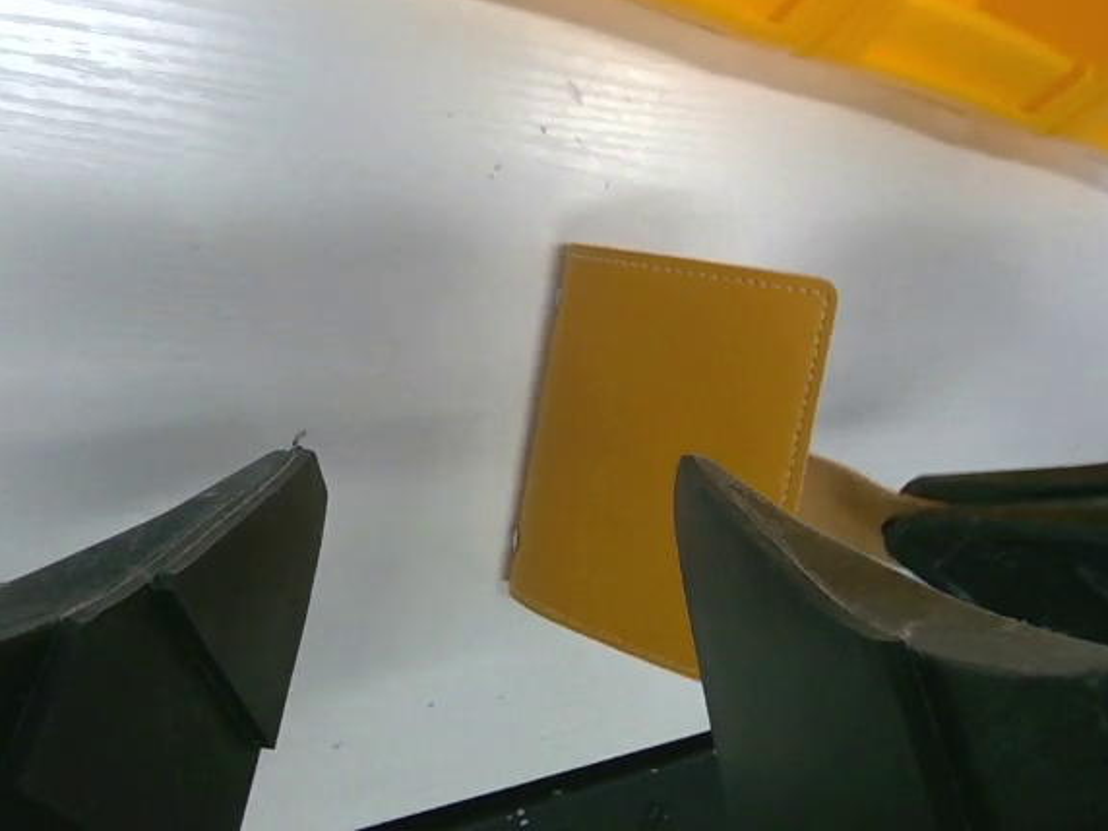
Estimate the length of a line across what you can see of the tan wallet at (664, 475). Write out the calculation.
Actual size ≈ 10.5 cm
Opposite edges: (633, 654), (702, 261)
Apparent size = √((702 - 633)² + (654 - 261)²) = 399 px
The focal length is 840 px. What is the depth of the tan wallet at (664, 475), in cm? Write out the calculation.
Distance from the camera = focal length × actual size / apparent size = 840 × 10.5 / 399 = 22.1 cm
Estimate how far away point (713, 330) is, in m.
0.211
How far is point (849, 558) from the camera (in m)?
0.095
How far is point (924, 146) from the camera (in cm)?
30.7
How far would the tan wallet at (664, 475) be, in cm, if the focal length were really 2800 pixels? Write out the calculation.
Distance from the camera = focal length × actual size / apparent size = 2800 × 10.5 / 399 = 73.7 cm
